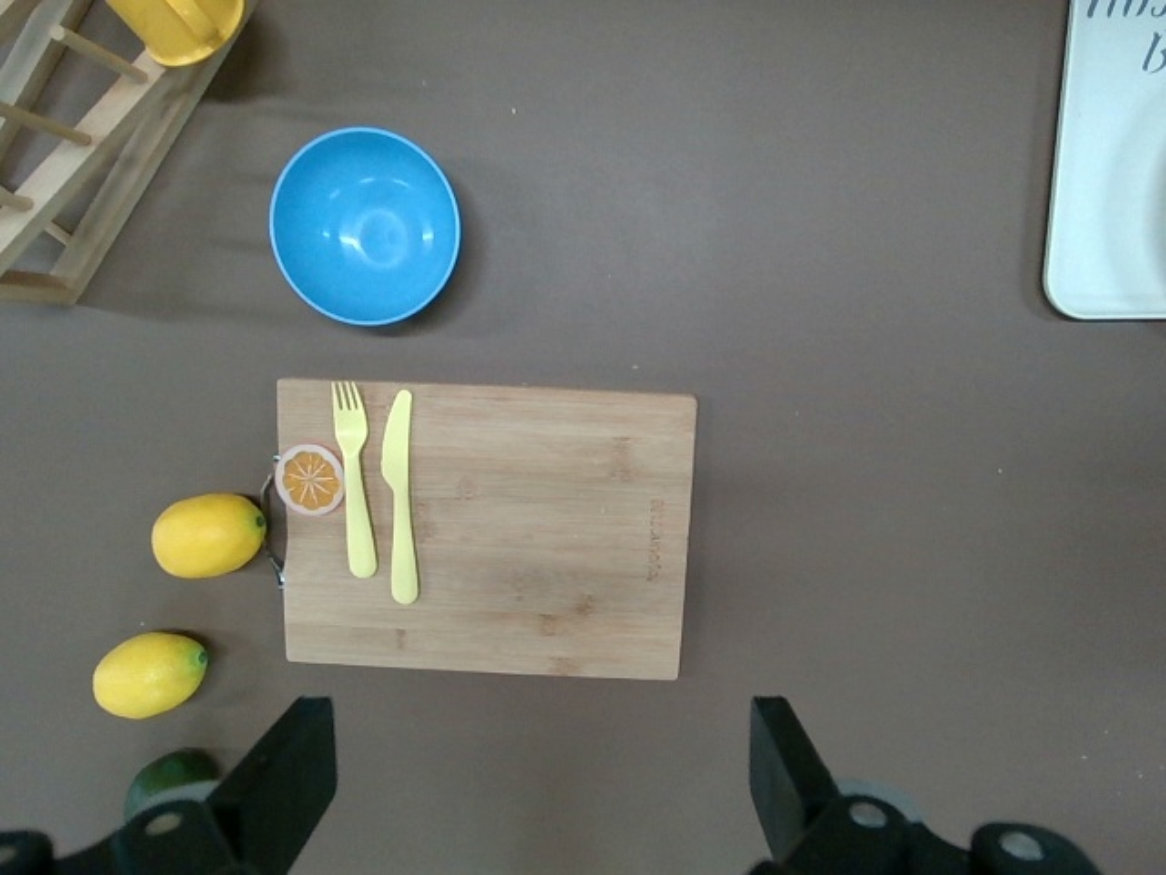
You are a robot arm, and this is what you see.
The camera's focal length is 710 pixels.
Q: If the left arm grips the orange at 310,474 across its width and the right arm grips the wooden cutting board at 552,493 the same way, which arm's gripper is open narrower, left arm or right arm?
A: left arm
Q: Suppose the orange at 310,474 exactly fills one box and the wooden cutting board at 552,493 exactly fills another. Which box holds the wooden cutting board at 552,493, the bigger box or the smaller box?
A: the bigger box
